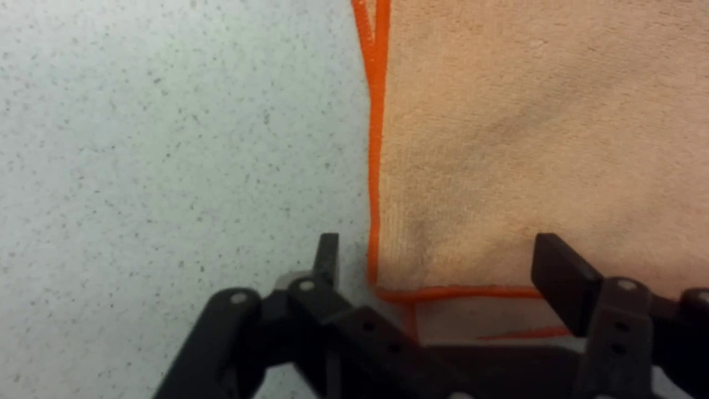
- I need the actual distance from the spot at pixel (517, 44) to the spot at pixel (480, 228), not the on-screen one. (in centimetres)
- 8.1 centimetres
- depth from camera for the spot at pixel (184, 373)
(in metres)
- 0.085 metres
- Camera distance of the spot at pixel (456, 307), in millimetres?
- 189 millimetres
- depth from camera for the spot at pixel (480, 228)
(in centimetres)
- 18.5 centimetres
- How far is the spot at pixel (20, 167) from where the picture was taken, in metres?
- 0.183 metres
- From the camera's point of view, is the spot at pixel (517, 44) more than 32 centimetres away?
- nope
